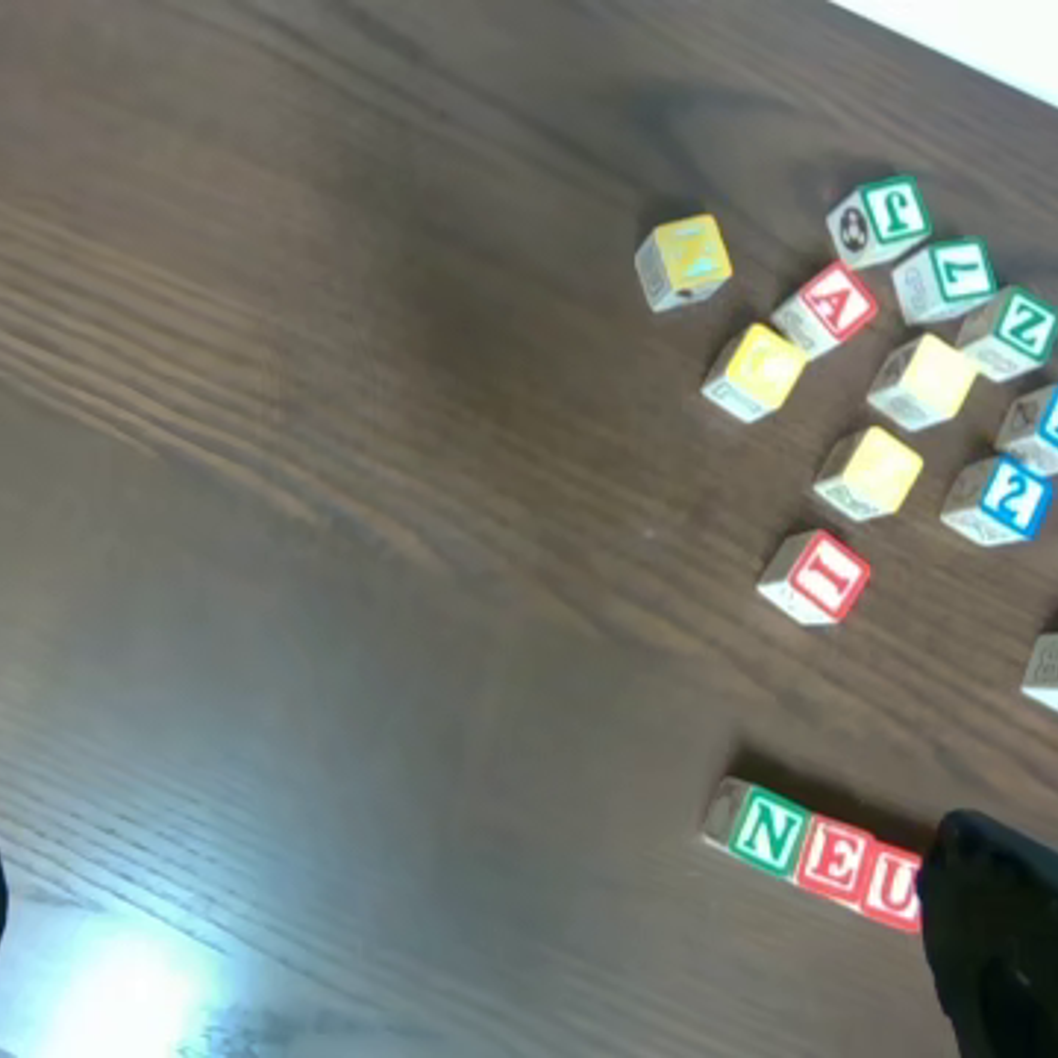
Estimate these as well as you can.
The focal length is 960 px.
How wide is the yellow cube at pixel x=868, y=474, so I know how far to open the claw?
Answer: 37 mm
